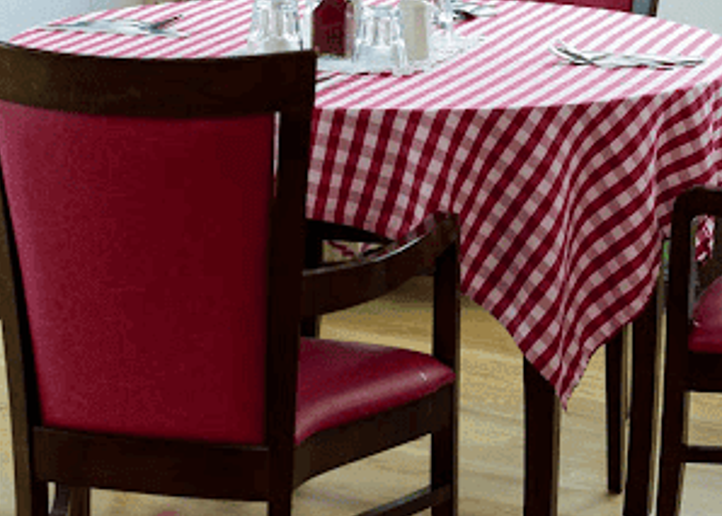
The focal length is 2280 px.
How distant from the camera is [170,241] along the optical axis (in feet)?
8.85

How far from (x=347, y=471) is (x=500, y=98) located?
3.67 ft

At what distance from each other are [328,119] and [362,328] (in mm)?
1843

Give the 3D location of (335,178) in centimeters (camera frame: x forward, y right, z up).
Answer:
(327, -4, 11)

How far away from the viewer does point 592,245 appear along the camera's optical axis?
11.0 feet

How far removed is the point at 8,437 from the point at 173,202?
1.74m

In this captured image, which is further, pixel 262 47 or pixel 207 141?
pixel 262 47

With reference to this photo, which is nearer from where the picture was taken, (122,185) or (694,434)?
(122,185)

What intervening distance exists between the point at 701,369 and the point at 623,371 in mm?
843

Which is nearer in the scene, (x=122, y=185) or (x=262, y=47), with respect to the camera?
(x=122, y=185)

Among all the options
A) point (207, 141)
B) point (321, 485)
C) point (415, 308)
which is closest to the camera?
point (207, 141)

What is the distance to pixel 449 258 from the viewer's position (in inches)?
122

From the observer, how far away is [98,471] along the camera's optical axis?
2870mm

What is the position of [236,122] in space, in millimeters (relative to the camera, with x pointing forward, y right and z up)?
(2647, -145, 157)

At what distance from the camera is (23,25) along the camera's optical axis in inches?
198

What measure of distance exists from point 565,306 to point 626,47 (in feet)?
2.15

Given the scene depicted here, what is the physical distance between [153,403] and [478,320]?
2394 millimetres

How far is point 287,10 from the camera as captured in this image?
11.8 feet

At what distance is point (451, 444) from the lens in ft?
10.3

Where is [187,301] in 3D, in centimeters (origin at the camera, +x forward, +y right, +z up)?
(273, -21, -5)

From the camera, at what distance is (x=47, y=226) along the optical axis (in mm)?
2761

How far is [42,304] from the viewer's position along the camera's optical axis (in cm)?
282

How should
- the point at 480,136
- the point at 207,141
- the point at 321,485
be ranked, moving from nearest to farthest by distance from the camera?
the point at 207,141
the point at 480,136
the point at 321,485
